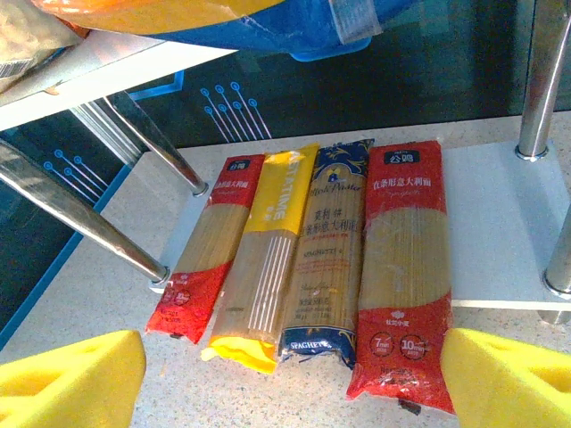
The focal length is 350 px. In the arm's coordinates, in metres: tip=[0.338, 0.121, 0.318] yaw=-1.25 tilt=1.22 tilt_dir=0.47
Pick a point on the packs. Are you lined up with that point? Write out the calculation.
Packs: at (312, 259)
Spot straight below the gripper: below the picture
Gap right in the picture ≈ -0.060 m
Gap up in the picture ≈ 0.182 m
Picture right, in the arm's axes = (cos(yaw), sin(yaw)) = (cos(-1.25), sin(-1.25)) = (0.315, -0.949)
Picture up, in the arm's axes = (-sin(yaw), cos(yaw)) = (0.949, 0.315)
Move = gap right * picture right + gap up * picture up = -0.060 * (0.315, -0.949) + 0.182 * (0.949, 0.315) = (0.154, 0.114) m
Target = tip + move = (0.338, 0.121) + (0.154, 0.114) = (0.492, 0.235) m
Length of the move = sqrt(0.154^2 + 0.114^2) = 0.192 m
Lined up (within 0.02 m)? 0.192 >= 0.02, so no
